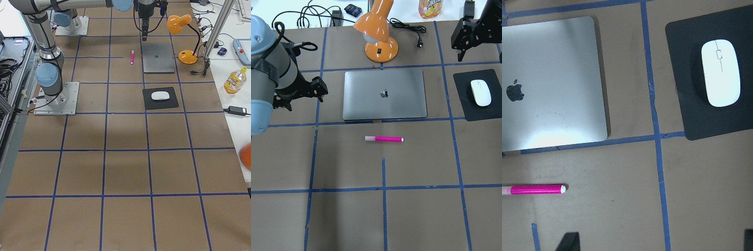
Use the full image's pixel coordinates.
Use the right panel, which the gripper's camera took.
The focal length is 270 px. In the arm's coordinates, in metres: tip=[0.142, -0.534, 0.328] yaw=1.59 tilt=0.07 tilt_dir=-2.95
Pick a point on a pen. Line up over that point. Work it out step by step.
Pen: pixel (527, 189)
Where the gripper would land: (649, 163)
Gap right in the picture ≈ -0.223 m
Gap up in the picture ≈ -0.041 m
Picture right, in the arm's axes = (cos(yaw), sin(yaw)) = (cos(1.59), sin(1.59)) = (-0.019, 1.000)
Picture up, in the arm's axes = (-sin(yaw), cos(yaw)) = (-1.000, -0.019)
Move = gap right · picture right + gap up · picture up = -0.223 · (-0.019, 1.000) + (-0.041) · (-1.000, -0.019) = (0.045, -0.222) m
Target = tip + move = (0.142, -0.534) + (0.045, -0.222) = (0.187, -0.756) m
Distance to move = √(0.045² + (-0.222)²) = 0.227 m
Lined up to begin with (within 0.02 m)? 0.227 ≥ 0.02, so no
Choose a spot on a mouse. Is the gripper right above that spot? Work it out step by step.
Mouse: pixel (720, 72)
Where the gripper would land: (649, 163)
Gap right in the picture ≈ 0.121 m
Gap up in the picture ≈ 0.154 m
Picture right, in the arm's axes = (cos(yaw), sin(yaw)) = (cos(1.59), sin(1.59)) = (-0.019, 1.000)
Picture up, in the arm's axes = (-sin(yaw), cos(yaw)) = (-1.000, -0.019)
Move = gap right · picture right + gap up · picture up = 0.121 · (-0.019, 1.000) + 0.154 · (-1.000, -0.019) = (-0.156, 0.118) m
Target = tip + move = (0.142, -0.534) + (-0.156, 0.118) = (-0.014, -0.416) m
Distance to move = √((-0.156)² + 0.118²) = 0.196 m
Lined up (within 0.02 m)? 0.196 ≥ 0.02, so no
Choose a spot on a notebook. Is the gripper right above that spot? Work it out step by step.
Notebook: pixel (529, 93)
Where the gripper would land: (649, 163)
Gap right in the picture ≈ -0.212 m
Gap up in the picture ≈ 0.131 m
Picture right, in the arm's axes = (cos(yaw), sin(yaw)) = (cos(1.59), sin(1.59)) = (-0.019, 1.000)
Picture up, in the arm's axes = (-sin(yaw), cos(yaw)) = (-1.000, -0.019)
Move = gap right · picture right + gap up · picture up = -0.212 · (-0.019, 1.000) + 0.131 · (-1.000, -0.019) = (-0.127, -0.214) m
Target = tip + move = (0.142, -0.534) + (-0.127, -0.214) = (0.015, -0.748) m
Distance to move = √((-0.127)² + (-0.214)²) = 0.249 m
Lined up (within 0.02 m)? 0.249 ≥ 0.02, so no
